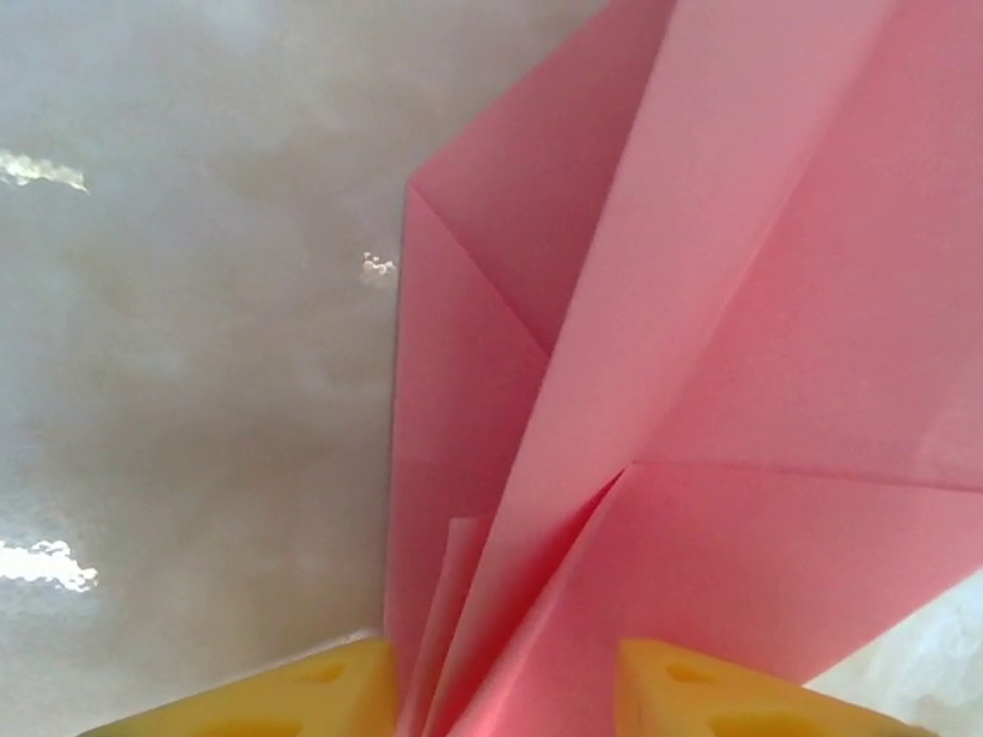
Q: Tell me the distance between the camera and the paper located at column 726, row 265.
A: 8.4 cm
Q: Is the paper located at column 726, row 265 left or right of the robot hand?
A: Right
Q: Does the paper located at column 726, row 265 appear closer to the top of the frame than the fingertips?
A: Yes
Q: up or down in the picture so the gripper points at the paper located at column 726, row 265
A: Up
